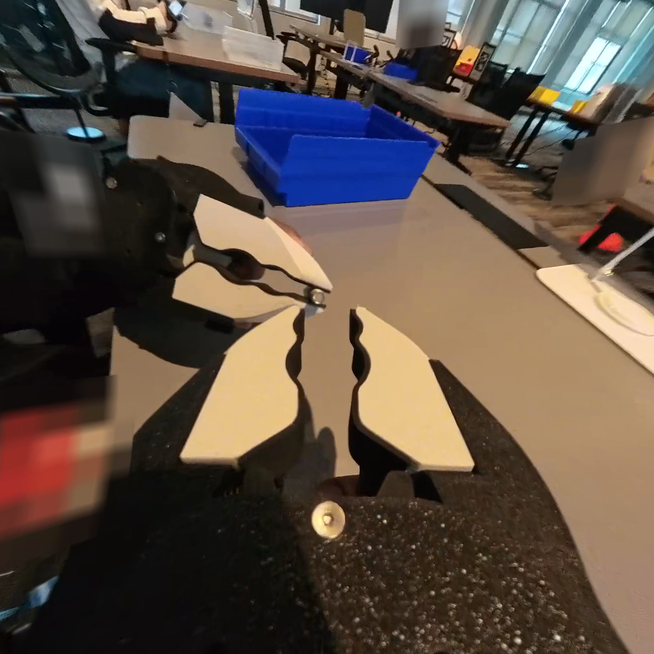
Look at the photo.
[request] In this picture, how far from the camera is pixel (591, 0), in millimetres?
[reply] Around 4732 millimetres.
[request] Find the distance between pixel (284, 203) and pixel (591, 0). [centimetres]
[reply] Around 834 centimetres.
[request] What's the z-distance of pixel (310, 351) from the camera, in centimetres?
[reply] Around 26 centimetres.
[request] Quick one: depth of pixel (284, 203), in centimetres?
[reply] Around 43 centimetres.
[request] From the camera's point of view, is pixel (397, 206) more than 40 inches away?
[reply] Nope.
